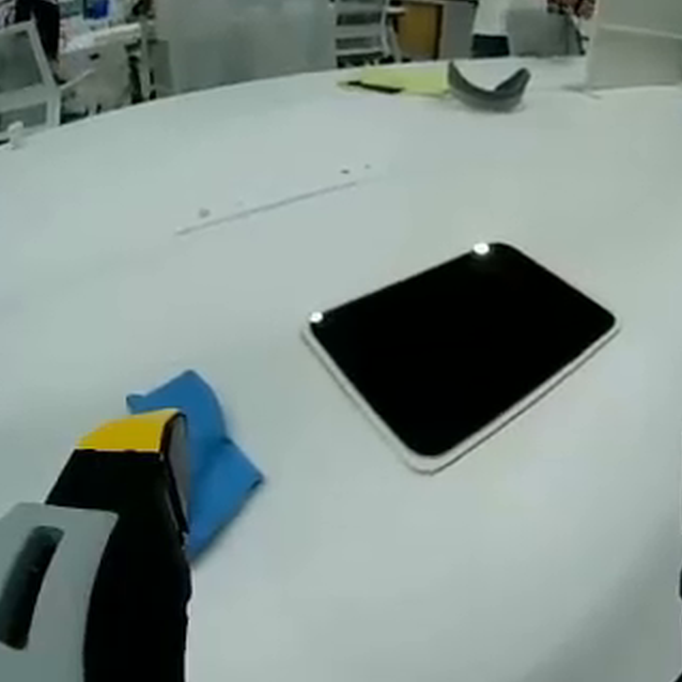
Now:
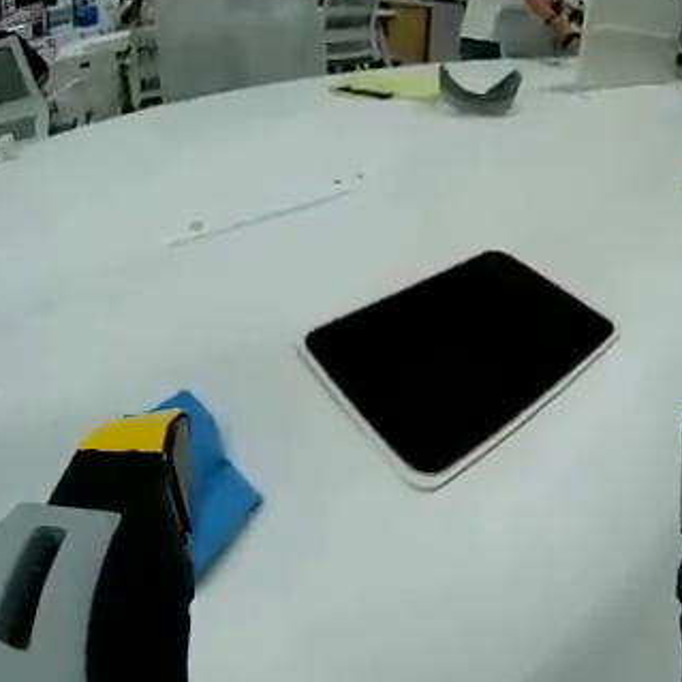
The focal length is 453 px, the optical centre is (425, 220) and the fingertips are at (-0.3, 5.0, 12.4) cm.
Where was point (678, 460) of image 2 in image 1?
out of view
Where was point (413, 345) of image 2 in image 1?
[417, 332]
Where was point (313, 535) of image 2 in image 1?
[314, 515]
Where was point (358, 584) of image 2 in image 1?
[357, 566]
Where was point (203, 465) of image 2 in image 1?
[204, 448]
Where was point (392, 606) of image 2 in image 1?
[390, 589]
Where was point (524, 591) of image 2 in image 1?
[522, 579]
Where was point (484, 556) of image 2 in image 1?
[482, 543]
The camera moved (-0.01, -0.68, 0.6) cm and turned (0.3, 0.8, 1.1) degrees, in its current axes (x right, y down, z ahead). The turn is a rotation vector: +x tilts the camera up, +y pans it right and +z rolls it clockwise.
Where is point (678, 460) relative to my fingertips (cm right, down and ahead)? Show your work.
Same point in image 1: out of view, so can't triangulate
Depth ≈ 25.0 cm
Right of the camera ≈ 17.9 cm
Down from the camera ≈ 17.0 cm
From the fingertips = (right, down, depth) − fingertips = (17.9, 17.0, 25.0) − (-0.3, 5.0, 12.4) = (18.2, 12.0, 12.6) cm
Would the fingertips close on that exact spot? no
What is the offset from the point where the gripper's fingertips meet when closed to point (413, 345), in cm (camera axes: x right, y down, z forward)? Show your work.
Same point in image 1: (417, 332)
Lens distortion: too large to triangulate
Depth ≈ 34.4 cm
Right of the camera ≈ -0.9 cm
Down from the camera ≈ 9.8 cm
From the fingertips = (right, down, depth) − fingertips = (-0.9, 9.8, 34.4) − (-0.3, 5.0, 12.4) = (-0.6, 4.8, 22.0) cm
Would the fingertips close on that exact spot? no
